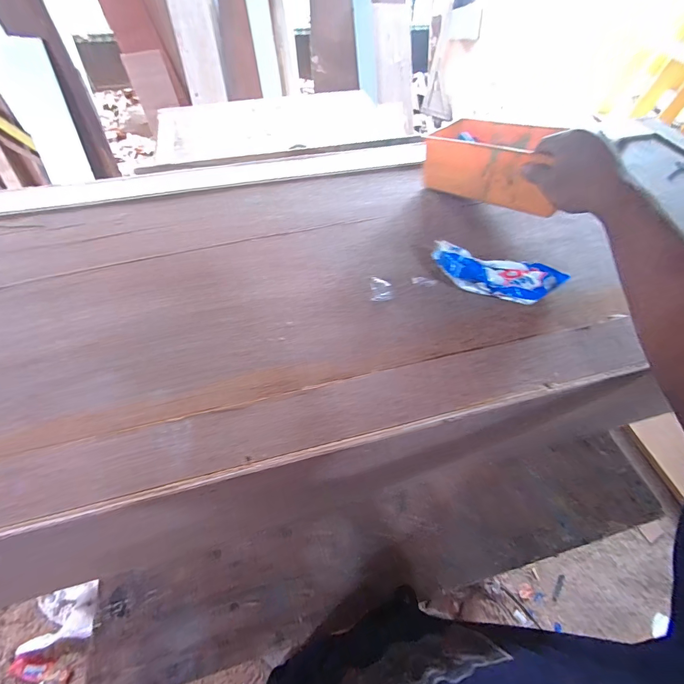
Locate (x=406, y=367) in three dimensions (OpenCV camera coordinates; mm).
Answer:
(76, 30, 381)

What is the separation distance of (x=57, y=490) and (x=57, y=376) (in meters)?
0.132

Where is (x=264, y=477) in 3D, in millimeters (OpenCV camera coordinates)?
(-174, 306, 728)

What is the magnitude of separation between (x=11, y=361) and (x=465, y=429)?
2.717ft

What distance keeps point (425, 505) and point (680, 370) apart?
1.824 feet

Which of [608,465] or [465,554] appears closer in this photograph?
[465,554]

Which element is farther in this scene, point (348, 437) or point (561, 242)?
point (561, 242)

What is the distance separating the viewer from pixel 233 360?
384mm

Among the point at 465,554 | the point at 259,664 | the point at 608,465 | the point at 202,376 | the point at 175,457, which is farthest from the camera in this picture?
the point at 259,664

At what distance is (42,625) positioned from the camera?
126.3 cm

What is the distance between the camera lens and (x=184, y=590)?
63.5cm

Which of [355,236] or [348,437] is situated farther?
[355,236]

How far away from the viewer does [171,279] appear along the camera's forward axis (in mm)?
454

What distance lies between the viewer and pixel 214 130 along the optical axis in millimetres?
1829

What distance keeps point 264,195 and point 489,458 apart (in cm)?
75.8

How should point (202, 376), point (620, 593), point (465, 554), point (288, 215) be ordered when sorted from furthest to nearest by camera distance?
point (620, 593) > point (465, 554) > point (288, 215) > point (202, 376)

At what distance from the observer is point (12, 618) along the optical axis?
1.234 metres

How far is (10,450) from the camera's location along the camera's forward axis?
32.0 centimetres

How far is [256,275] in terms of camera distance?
0.461 meters

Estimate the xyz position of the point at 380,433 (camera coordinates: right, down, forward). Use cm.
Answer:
(4.0, 9.5, 33.3)

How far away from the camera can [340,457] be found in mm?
752

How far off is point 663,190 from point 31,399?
110.5cm

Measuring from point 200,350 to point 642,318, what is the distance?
1.644 ft
